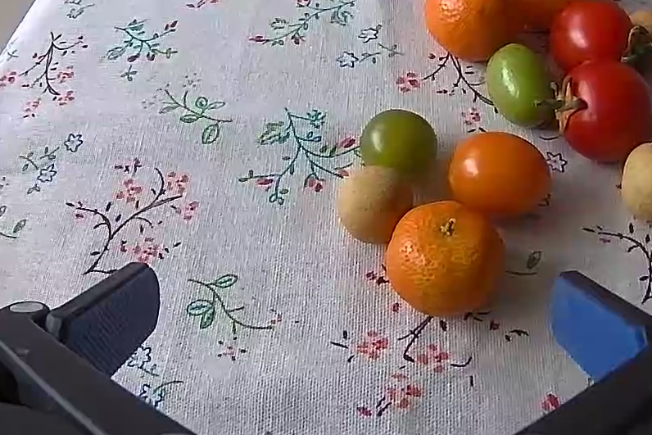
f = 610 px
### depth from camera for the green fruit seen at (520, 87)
Somewhere near 224 millimeters.

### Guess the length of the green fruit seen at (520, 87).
Around 34 millimeters, longest side.

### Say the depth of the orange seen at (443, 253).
Its depth is about 175 millimeters.

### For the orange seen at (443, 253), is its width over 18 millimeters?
yes

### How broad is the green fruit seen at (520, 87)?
roughly 24 millimeters

